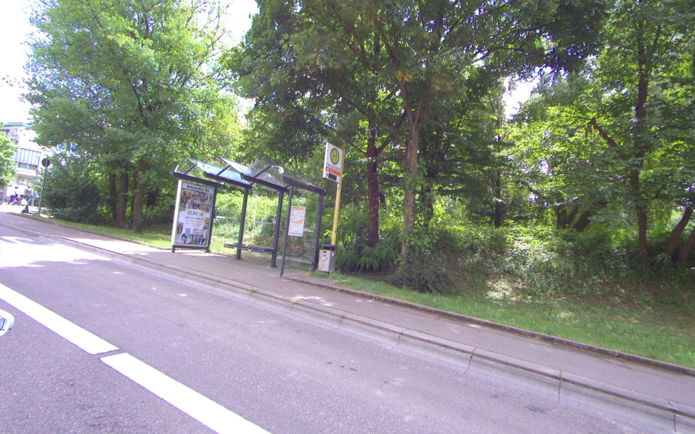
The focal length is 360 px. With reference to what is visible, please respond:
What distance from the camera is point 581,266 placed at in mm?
11354

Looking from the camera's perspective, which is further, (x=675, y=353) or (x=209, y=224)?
(x=209, y=224)

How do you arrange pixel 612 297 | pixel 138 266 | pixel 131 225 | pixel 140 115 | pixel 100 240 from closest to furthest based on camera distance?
1. pixel 138 266
2. pixel 612 297
3. pixel 100 240
4. pixel 140 115
5. pixel 131 225

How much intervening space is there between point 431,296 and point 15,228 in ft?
47.7

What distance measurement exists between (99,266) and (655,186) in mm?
13433

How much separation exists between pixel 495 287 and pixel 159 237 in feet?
43.6

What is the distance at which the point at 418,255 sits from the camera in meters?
10.1

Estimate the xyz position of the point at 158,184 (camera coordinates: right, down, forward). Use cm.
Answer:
(-852, -182, 1595)

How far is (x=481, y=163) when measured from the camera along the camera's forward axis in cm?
1199

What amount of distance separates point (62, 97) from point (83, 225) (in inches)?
223

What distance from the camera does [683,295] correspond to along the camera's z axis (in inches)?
368

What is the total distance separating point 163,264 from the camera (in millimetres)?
8305

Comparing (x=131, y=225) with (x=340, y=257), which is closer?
(x=340, y=257)

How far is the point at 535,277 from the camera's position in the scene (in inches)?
434

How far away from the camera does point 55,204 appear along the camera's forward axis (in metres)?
19.2

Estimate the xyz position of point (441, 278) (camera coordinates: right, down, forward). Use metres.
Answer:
(2.56, 1.37, 9.84)

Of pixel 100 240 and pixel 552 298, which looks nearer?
pixel 552 298

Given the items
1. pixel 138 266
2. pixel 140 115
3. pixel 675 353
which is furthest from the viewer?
pixel 140 115

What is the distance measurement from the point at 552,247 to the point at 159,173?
646 inches

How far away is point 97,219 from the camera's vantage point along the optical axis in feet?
61.9

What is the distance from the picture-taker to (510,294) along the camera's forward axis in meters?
10.3

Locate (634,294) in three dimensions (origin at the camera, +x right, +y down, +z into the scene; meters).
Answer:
(7.59, 1.73, 9.49)

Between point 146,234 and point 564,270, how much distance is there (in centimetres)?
1707
